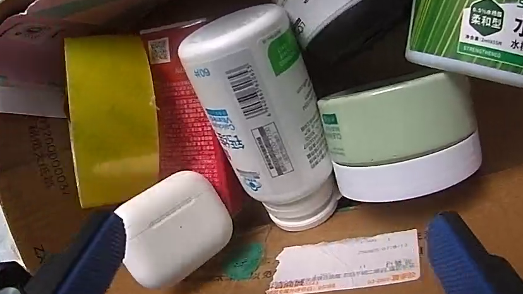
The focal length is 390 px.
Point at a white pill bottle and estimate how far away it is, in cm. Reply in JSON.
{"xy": [242, 62], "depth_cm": 14.4}
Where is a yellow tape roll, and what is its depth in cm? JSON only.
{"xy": [112, 108], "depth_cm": 16.5}
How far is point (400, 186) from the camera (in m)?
0.140
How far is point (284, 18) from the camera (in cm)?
15.2
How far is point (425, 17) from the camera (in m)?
0.134
